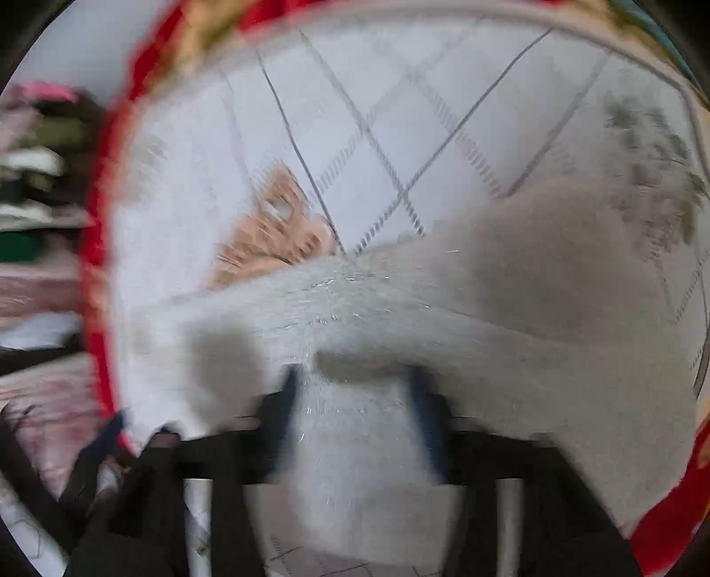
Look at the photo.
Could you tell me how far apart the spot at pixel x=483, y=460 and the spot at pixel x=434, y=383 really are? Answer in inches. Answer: My estimate is 1.5 in.
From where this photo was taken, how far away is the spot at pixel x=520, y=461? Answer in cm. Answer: About 5.5 cm from the camera.
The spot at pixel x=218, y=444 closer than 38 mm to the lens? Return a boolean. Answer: false
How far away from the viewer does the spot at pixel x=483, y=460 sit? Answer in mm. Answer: Roughly 58 mm from the viewpoint.
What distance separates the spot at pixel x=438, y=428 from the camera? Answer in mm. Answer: Roughly 74 mm.
